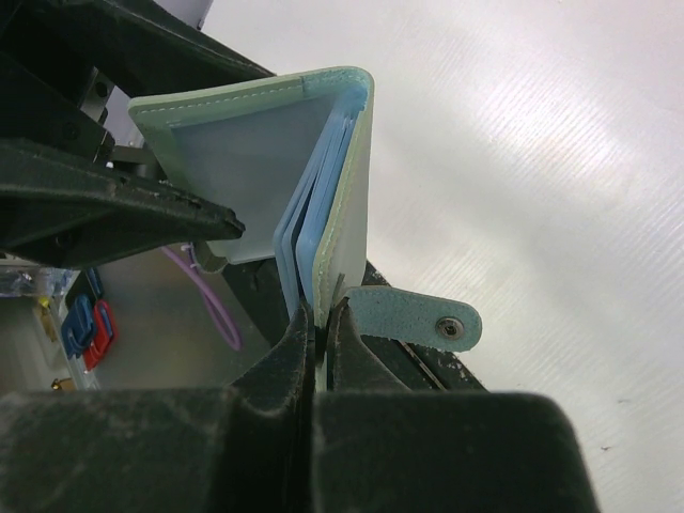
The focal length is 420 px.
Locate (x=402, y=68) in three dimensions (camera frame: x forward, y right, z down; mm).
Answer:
(390, 54, -177)

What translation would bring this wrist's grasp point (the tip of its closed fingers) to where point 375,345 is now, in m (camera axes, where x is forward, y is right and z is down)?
(0.251, 0.035, 0.063)

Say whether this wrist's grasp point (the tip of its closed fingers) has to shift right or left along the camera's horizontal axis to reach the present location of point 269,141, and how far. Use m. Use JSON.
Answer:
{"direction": "left", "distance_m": 0.020}

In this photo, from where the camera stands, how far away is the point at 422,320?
152 mm

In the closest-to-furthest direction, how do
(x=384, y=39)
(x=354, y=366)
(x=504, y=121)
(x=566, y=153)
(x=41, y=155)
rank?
(x=354, y=366)
(x=41, y=155)
(x=566, y=153)
(x=504, y=121)
(x=384, y=39)

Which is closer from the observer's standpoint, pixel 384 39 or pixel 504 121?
pixel 504 121

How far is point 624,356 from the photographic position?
281 mm

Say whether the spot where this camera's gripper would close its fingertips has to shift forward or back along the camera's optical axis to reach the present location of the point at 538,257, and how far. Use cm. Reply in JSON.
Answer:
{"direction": "forward", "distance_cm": 16.7}

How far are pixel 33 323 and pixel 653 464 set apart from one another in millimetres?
3053

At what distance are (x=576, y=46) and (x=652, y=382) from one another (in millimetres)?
240

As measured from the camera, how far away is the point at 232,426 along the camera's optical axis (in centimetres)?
3.8

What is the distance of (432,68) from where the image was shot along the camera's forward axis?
14.64 inches

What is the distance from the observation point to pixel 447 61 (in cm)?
36.4

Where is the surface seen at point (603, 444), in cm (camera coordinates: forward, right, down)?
(28.7, 17.9, 12.8)

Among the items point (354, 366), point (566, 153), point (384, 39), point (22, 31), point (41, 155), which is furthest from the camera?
point (384, 39)

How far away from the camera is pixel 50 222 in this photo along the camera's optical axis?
0.137m

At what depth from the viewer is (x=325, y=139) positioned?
0.128 meters

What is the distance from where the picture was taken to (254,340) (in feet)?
1.631

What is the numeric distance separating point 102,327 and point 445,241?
61.2 cm

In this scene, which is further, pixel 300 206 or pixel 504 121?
pixel 504 121

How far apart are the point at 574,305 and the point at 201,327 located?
445 millimetres

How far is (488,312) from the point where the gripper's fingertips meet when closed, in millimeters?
225

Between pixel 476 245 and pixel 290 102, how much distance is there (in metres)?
0.246

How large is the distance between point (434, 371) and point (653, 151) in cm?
23.3

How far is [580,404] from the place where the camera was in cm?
29.6

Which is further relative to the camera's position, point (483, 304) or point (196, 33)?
point (483, 304)

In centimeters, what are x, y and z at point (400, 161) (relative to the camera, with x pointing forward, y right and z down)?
(38.9, 5.1, -9.0)
